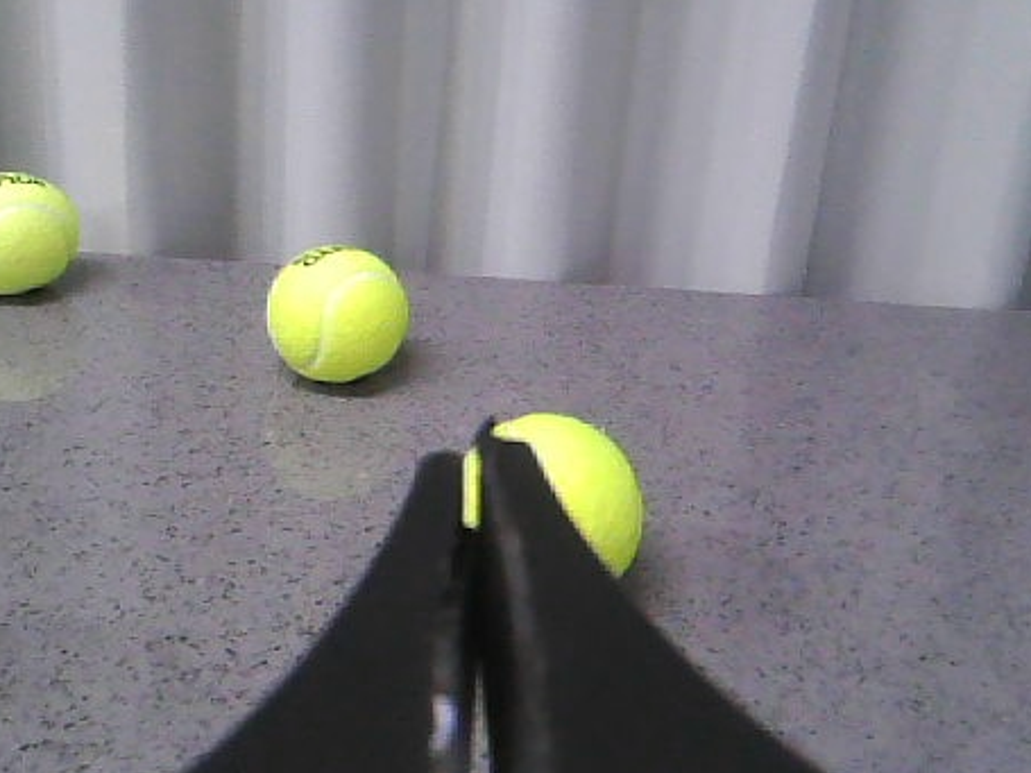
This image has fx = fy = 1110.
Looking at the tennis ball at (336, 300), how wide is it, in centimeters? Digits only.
6.7

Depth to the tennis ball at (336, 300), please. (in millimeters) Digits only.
516

